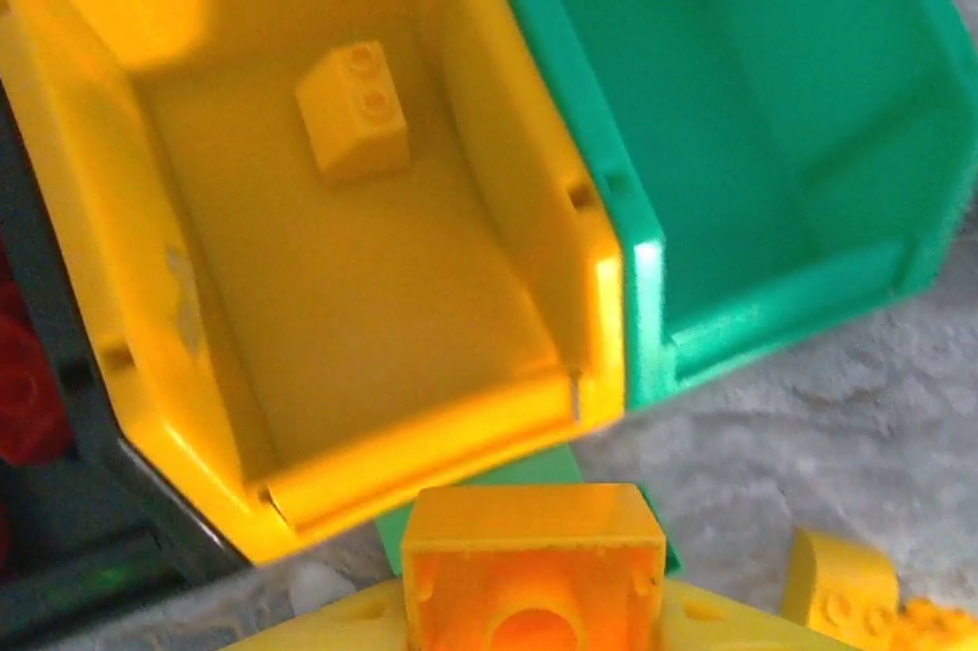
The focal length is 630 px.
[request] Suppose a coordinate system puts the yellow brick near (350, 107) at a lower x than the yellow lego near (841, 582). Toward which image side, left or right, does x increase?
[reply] right
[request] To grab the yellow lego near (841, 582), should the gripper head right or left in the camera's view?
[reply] right
